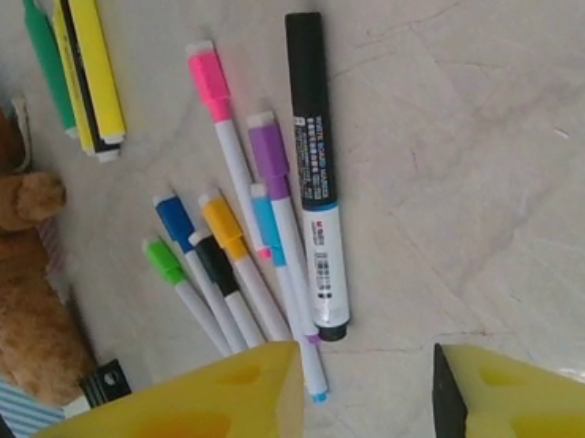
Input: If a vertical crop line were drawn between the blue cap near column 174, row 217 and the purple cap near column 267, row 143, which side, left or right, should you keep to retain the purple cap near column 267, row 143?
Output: right
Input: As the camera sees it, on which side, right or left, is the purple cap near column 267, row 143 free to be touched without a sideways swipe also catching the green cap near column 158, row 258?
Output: right
